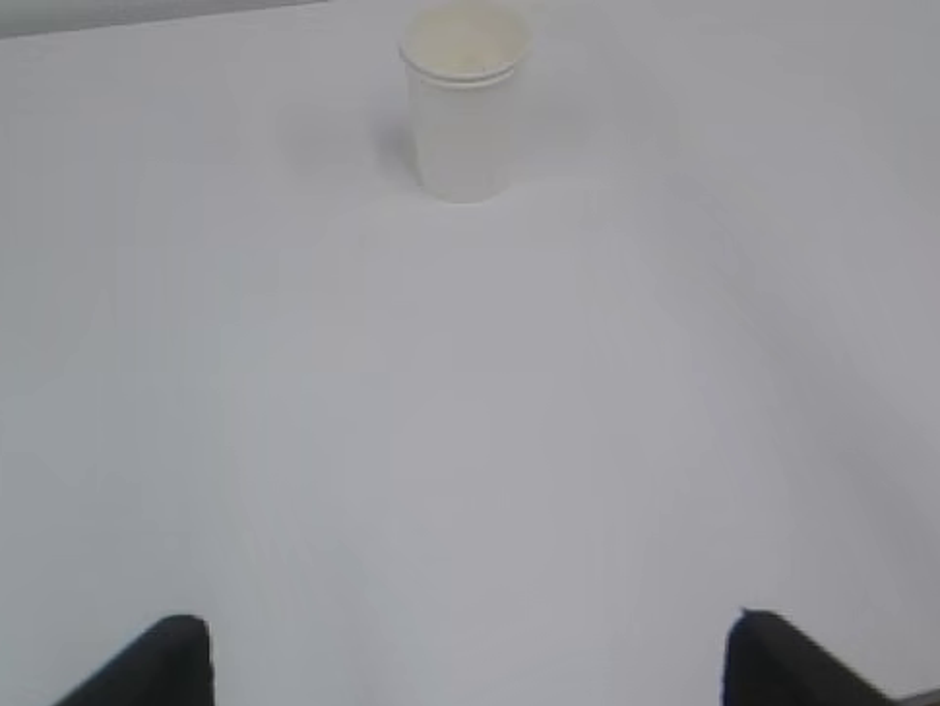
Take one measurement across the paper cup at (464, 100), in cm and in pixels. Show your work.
True span ~ 5.4 cm
Edges: (410, 92), (511, 107)
Apparent span = sqrt((511 - 410)**2 + (107 - 92)**2) = 102 px
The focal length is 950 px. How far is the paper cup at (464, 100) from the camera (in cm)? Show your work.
Distance = focal length * true span / apparent span = 950 * 5.4 / 102 = 50.3 cm
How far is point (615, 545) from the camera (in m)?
0.406
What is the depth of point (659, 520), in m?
0.414
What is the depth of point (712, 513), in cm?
41.6
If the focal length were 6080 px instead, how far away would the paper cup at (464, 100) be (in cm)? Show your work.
Distance = focal length * true span / apparent span = 6080 * 5.4 / 102 = 321.9 cm
